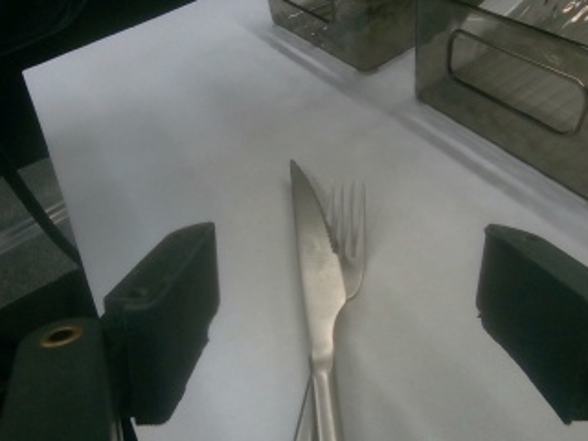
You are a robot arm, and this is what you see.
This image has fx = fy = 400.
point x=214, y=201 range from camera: 25.9cm
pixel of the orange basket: not in view
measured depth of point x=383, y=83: 30.2cm
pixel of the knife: x=313, y=267
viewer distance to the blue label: not visible
